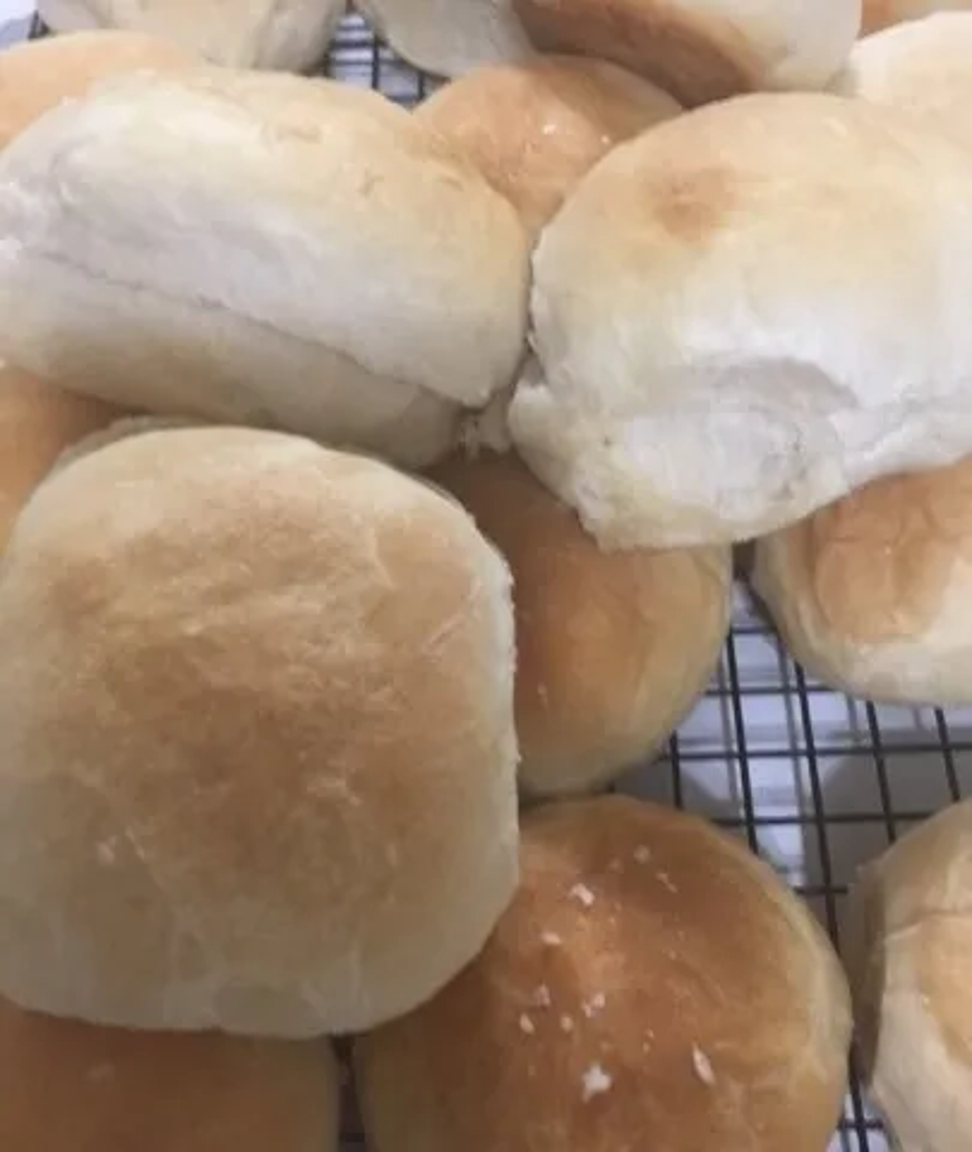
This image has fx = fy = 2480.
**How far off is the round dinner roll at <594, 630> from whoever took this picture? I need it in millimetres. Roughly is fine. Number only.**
391

